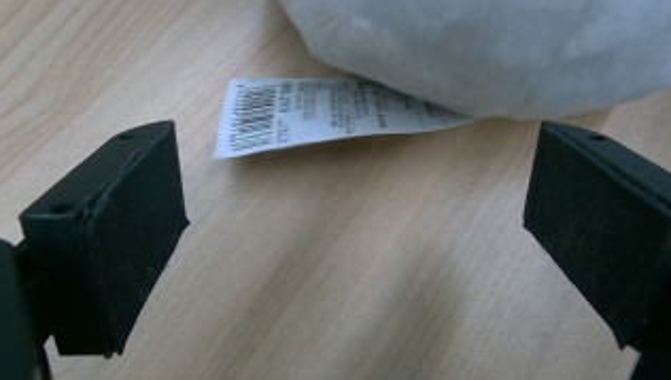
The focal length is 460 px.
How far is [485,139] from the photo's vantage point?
14.8cm

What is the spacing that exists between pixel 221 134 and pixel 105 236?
6.9 centimetres

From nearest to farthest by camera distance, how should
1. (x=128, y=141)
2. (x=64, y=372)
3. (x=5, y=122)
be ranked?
(x=128, y=141) → (x=64, y=372) → (x=5, y=122)

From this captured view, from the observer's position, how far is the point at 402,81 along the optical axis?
0.379 ft

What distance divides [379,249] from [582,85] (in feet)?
0.223

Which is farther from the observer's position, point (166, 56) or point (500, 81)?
point (166, 56)

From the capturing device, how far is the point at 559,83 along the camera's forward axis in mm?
104

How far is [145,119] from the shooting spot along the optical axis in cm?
14.8

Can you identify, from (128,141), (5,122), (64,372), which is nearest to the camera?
(128,141)

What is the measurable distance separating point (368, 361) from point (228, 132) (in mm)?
76

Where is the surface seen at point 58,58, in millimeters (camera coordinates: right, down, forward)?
(-96, -45, 155)

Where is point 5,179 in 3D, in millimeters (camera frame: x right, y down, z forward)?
(-102, -3, 140)

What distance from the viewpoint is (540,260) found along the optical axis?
0.136 metres

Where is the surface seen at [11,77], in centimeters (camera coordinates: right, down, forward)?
(-11.0, -3.8, 15.2)

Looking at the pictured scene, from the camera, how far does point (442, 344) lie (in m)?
0.127

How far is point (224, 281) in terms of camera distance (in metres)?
0.132

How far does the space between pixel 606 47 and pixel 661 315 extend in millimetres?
54

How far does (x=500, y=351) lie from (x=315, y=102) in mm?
87

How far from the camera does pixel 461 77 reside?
106mm

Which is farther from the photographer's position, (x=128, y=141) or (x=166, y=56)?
(x=166, y=56)

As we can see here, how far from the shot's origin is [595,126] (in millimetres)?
150

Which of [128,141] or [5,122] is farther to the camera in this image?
[5,122]

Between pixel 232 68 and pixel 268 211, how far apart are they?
52 mm
